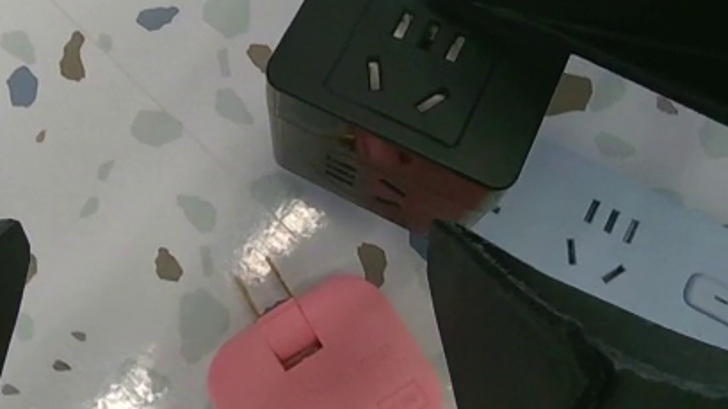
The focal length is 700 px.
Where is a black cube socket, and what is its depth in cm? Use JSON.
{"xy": [412, 111], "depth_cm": 15.3}
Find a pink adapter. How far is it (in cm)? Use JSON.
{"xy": [324, 390], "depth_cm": 21.7}
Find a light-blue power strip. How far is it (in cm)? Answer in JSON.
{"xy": [593, 230], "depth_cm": 21.1}
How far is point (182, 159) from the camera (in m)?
0.251
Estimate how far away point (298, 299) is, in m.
0.226
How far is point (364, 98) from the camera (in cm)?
15.4
